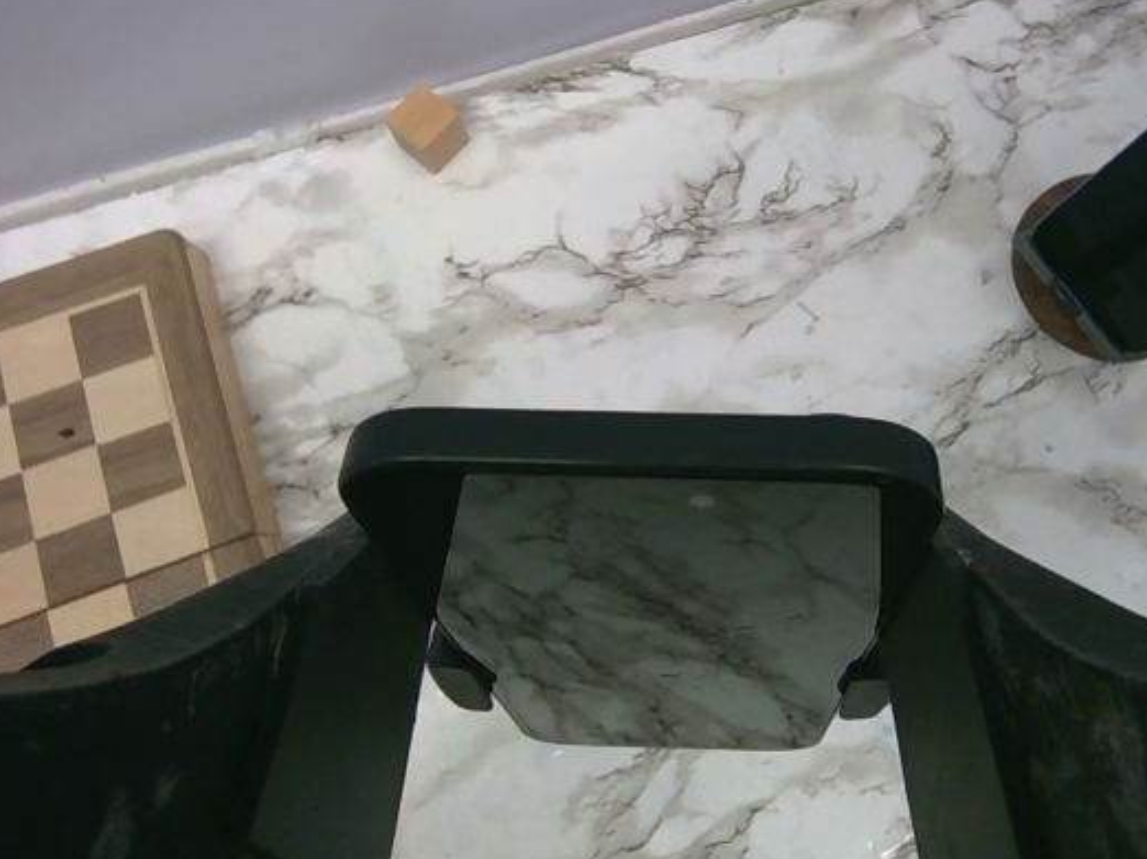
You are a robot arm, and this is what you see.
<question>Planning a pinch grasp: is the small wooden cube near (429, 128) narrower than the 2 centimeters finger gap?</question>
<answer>no</answer>
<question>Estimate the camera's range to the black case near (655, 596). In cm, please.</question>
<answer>I'd estimate 12 centimeters.</answer>
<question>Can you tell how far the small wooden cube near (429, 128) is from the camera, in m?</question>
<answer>It's about 0.39 meters away.</answer>
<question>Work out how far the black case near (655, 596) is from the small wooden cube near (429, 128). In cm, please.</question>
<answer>My estimate is 33 centimeters.</answer>
